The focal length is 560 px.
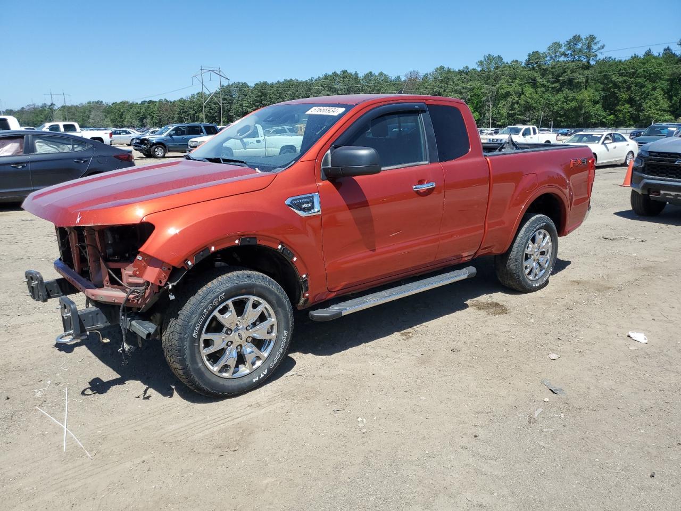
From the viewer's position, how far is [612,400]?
3.81 meters

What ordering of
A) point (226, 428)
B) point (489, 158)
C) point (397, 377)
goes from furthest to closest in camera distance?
point (489, 158), point (397, 377), point (226, 428)

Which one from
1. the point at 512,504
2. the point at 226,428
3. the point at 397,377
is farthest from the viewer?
the point at 397,377

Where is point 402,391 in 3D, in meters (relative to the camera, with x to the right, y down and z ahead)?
(0.43, 0.95, 3.91)

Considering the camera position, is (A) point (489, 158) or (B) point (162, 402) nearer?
(B) point (162, 402)

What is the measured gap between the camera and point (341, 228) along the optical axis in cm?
409

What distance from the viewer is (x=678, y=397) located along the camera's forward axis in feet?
12.6

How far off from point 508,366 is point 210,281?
234 centimetres

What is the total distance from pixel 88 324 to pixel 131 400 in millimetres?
630

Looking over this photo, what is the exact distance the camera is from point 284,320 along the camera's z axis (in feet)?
12.8

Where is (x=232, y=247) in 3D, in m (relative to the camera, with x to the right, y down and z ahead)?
(-0.72, -0.05, 3.74)

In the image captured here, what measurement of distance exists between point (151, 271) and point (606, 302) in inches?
181

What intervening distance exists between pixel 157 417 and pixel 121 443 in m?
0.31

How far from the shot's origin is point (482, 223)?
17.0 ft

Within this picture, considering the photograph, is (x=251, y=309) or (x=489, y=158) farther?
(x=489, y=158)

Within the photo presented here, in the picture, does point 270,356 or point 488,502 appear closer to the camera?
point 488,502

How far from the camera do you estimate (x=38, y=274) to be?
12.9 ft

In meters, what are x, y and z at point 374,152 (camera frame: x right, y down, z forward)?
(0.23, -0.70, 3.84)

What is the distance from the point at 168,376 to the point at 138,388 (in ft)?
0.82

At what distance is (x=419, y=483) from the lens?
9.68 ft

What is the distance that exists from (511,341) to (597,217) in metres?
6.94

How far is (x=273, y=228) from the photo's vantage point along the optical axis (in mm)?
3707

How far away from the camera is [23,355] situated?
4.38m
